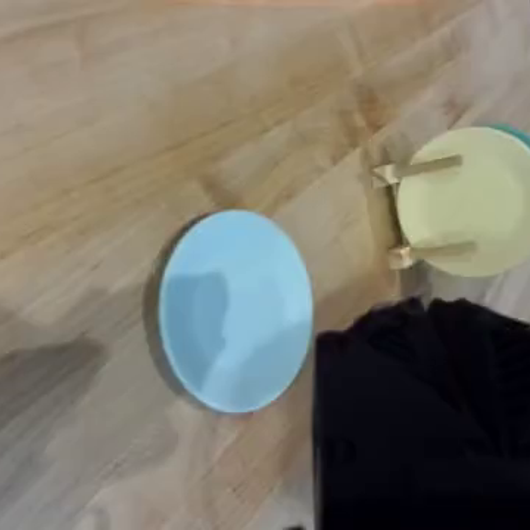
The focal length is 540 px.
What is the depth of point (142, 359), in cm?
26.1
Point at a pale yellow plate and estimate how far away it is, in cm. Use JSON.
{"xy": [480, 203], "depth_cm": 40.7}
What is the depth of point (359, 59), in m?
0.43
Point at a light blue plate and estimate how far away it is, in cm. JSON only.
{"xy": [236, 293], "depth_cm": 30.5}
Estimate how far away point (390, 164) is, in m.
0.42
